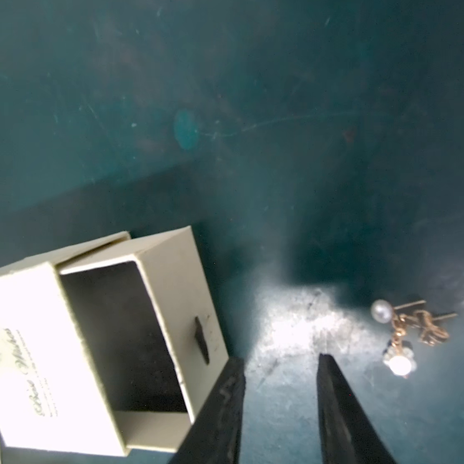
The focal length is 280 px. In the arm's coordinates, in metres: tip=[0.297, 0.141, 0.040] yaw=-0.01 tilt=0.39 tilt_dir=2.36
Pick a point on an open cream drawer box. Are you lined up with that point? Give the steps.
Open cream drawer box: at (18, 351)
Where the gripper would land: (289, 327)
Offset right in the image ≈ -0.109 m
Offset up in the image ≈ -0.008 m
Image right, in the arm's axes = (cos(yaw), sin(yaw)) = (cos(-0.01), sin(-0.01)) = (1.000, -0.010)
Image up, in the arm's axes = (-sin(yaw), cos(yaw)) = (0.010, 1.000)
Move = offset right · image right + offset up · image up = -0.109 · (1.000, -0.010) + (-0.008) · (0.010, 1.000) = (-0.109, -0.007) m
Target = tip + move = (0.297, 0.141) + (-0.109, -0.007) = (0.188, 0.134) m
Distance to move = √((-0.109)² + (-0.007)²) = 0.109 m
Lined up (within 0.02 m)? 0.109 ≥ 0.02, so no
